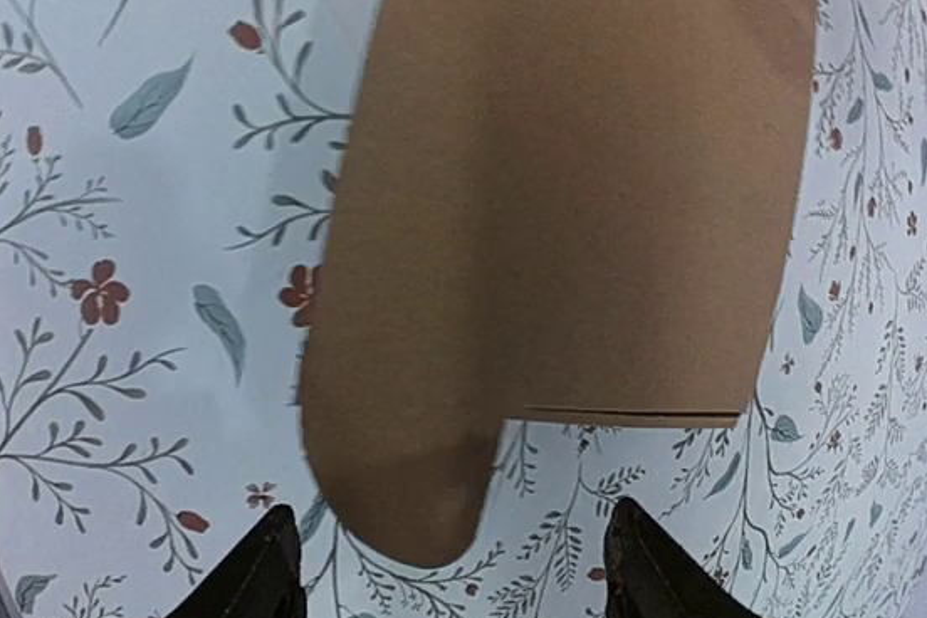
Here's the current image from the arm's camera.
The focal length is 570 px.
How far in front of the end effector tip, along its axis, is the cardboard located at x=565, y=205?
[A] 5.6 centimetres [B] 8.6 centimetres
[A]
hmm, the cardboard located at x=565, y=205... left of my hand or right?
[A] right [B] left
[A]
